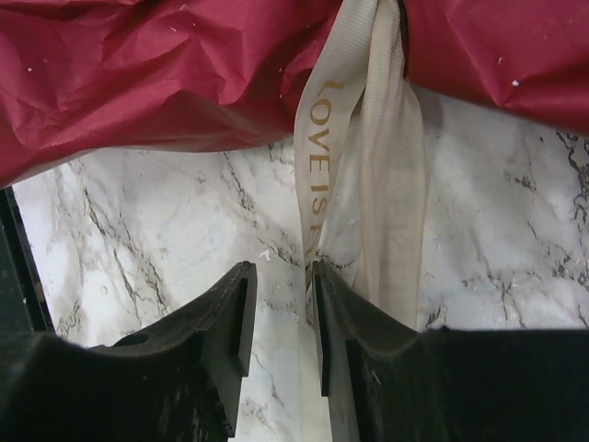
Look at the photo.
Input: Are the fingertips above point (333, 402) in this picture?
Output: Yes.
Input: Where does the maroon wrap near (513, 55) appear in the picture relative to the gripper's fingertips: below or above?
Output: Above.
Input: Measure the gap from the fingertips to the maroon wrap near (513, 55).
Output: 10.5 cm.
